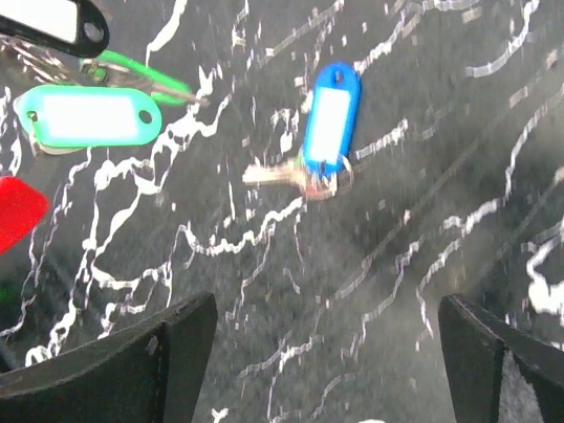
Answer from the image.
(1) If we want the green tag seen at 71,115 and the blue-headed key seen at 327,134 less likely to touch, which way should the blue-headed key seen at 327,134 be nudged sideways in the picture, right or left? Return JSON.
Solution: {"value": "right"}
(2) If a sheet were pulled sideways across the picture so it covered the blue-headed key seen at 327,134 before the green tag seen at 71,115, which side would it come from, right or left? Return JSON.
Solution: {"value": "right"}
